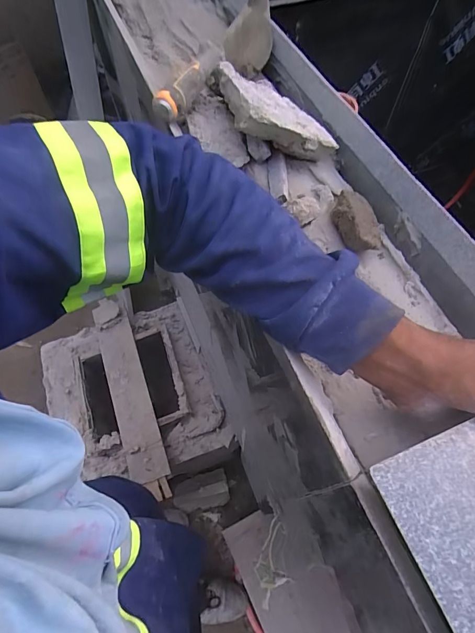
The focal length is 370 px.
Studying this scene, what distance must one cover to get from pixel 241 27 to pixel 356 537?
46.77 inches

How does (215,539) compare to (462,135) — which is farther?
(462,135)

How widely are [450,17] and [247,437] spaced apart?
1.297 meters

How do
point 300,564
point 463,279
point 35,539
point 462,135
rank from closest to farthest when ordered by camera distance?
point 35,539 < point 463,279 < point 300,564 < point 462,135

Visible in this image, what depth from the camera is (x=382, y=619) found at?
0.991m

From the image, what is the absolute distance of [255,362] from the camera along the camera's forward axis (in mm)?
1098

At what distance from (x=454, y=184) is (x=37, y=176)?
69.61 inches

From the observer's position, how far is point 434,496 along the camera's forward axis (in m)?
0.211

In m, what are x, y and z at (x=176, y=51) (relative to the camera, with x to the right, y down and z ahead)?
(-0.094, -0.404, 0.567)

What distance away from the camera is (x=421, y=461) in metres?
0.220

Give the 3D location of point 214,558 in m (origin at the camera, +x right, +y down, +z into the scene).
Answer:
(-0.073, 0.754, 1.158)

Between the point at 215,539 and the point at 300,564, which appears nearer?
the point at 300,564

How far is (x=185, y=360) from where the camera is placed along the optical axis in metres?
1.148

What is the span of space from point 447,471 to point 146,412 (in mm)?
901

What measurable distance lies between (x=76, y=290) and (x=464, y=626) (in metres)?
0.313

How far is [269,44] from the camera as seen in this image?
0.489 meters

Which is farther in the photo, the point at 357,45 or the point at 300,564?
the point at 300,564

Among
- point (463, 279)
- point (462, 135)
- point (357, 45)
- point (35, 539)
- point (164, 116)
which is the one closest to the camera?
point (35, 539)

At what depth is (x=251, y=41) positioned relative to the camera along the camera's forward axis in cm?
52.3

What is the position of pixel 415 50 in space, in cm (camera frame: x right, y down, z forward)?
(51.6, -77.0, 107.7)

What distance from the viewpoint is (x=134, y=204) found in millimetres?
258

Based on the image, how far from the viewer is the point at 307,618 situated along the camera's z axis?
103.9cm

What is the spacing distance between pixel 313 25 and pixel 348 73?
19.7 cm
